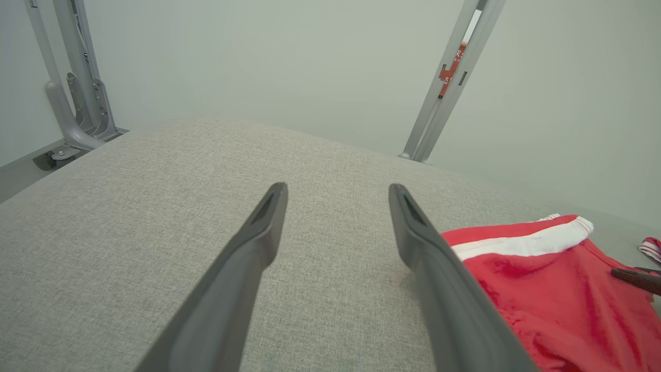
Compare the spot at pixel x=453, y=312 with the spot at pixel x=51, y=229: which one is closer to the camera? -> the spot at pixel x=453, y=312
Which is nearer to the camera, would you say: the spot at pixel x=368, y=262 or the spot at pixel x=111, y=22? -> the spot at pixel x=368, y=262
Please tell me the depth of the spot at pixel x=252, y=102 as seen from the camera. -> 74.1 cm
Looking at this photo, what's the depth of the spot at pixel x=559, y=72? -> 58.2 cm
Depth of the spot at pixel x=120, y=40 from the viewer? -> 68.7 cm
